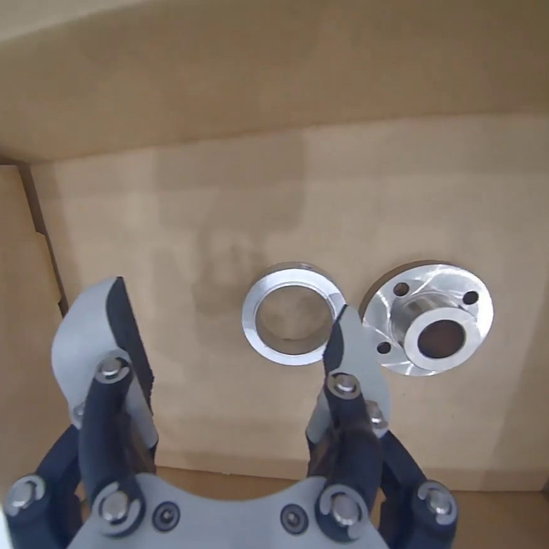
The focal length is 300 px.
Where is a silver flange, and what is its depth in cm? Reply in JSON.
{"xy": [429, 317], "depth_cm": 11.9}
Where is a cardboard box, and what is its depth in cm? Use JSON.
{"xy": [196, 130], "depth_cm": 12.5}
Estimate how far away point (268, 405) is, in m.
0.176
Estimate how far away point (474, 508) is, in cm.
16.3
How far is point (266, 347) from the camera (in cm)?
14.9
